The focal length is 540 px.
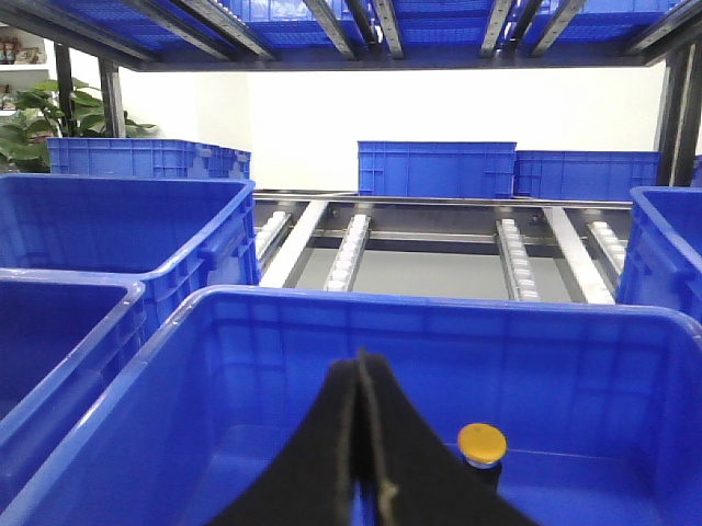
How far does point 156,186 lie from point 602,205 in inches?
33.60

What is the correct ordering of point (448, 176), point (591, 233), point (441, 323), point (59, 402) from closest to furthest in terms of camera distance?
point (59, 402)
point (441, 323)
point (591, 233)
point (448, 176)

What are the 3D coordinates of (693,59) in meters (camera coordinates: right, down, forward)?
(1.085, -0.599, 1.705)

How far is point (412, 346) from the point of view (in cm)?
49.1

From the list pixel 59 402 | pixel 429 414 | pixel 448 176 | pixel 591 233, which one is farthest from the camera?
pixel 448 176

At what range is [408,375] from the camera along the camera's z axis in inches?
19.87

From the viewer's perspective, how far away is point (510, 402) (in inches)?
19.71

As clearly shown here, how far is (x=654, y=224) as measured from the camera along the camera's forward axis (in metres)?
0.636

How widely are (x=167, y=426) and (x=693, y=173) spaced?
1922 millimetres

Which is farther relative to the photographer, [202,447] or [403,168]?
[403,168]

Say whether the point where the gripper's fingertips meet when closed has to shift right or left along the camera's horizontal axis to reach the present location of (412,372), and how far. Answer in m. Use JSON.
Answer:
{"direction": "right", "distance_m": 0.058}

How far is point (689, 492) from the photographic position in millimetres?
408

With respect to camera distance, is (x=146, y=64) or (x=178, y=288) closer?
(x=178, y=288)

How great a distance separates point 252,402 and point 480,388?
0.739ft

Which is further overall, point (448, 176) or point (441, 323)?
point (448, 176)

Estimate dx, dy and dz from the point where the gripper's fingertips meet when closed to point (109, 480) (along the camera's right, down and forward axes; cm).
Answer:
(-16.0, 12.0, 24.3)

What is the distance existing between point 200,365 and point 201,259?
0.536 ft

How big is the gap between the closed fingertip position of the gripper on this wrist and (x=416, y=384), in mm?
407

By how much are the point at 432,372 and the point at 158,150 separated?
4.277ft

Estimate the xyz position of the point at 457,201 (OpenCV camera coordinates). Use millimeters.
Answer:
(236, -106, 1158)

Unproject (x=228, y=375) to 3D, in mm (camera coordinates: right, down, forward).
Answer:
(-117, 123, 534)

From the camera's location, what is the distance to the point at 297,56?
212.8 centimetres

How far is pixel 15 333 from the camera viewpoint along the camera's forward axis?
1.838 feet

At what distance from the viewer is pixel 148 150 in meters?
1.571

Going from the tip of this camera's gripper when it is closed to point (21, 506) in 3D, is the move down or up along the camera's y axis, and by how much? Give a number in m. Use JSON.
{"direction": "down", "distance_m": 0.106}

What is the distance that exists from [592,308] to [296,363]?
0.883ft

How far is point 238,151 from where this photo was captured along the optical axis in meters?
1.988
